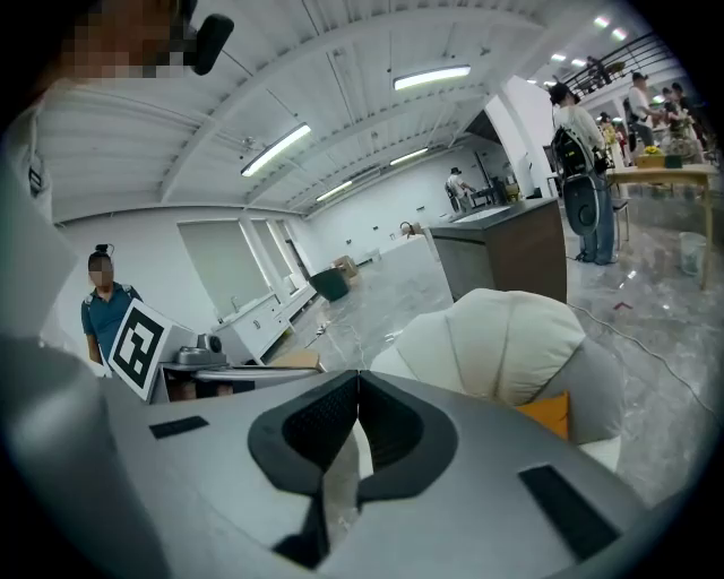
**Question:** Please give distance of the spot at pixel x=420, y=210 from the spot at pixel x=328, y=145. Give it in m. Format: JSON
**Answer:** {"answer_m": 3.19}

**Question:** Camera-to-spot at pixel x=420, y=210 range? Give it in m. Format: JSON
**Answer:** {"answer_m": 4.69}

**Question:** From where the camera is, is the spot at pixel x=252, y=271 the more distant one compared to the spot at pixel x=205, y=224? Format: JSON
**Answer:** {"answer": true}

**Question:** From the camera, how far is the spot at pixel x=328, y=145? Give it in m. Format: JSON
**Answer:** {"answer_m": 2.57}

